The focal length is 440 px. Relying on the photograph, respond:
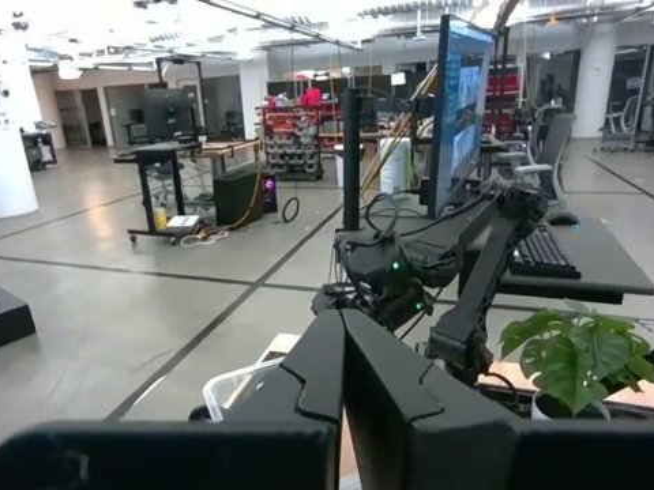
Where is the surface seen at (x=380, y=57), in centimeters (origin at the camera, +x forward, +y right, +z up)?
(594.7, 71.2, 250.2)

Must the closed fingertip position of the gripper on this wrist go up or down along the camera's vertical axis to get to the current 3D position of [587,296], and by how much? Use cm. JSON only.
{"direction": "down", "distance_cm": 10.1}

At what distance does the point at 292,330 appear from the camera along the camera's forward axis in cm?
279.5

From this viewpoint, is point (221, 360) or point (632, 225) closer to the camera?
point (221, 360)

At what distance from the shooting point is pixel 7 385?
230.9 cm

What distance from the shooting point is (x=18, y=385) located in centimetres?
230.7

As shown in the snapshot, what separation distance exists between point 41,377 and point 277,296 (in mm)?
1580

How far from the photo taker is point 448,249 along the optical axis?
63.8cm

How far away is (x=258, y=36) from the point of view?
18.939ft

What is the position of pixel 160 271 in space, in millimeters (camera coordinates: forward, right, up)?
(3782, -1464, -233)

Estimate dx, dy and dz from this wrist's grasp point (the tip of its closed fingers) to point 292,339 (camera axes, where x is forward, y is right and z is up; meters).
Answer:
(0.892, -0.084, -0.196)

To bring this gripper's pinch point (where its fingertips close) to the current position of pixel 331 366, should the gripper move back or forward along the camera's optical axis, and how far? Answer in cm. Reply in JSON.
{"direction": "back", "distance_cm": 3.5}

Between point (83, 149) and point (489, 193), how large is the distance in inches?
285.78

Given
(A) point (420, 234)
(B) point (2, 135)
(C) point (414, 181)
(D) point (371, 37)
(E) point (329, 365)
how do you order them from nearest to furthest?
(E) point (329, 365) < (A) point (420, 234) < (C) point (414, 181) < (B) point (2, 135) < (D) point (371, 37)

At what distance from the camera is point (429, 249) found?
641 millimetres

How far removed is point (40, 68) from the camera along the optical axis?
19.227ft

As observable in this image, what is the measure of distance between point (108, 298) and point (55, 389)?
1133mm

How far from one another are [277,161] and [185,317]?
140.06 inches

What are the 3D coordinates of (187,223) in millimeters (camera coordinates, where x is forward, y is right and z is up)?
(4659, -1501, 226)

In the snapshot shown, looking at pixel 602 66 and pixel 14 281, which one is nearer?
pixel 14 281

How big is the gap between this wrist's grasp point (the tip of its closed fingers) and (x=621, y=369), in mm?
628

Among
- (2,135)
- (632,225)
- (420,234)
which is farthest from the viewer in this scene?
(2,135)

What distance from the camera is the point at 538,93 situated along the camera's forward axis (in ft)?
19.366

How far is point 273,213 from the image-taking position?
5.417 metres

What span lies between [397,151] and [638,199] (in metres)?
4.973

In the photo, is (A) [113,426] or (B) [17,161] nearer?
(A) [113,426]

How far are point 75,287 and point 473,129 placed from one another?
11.282 ft
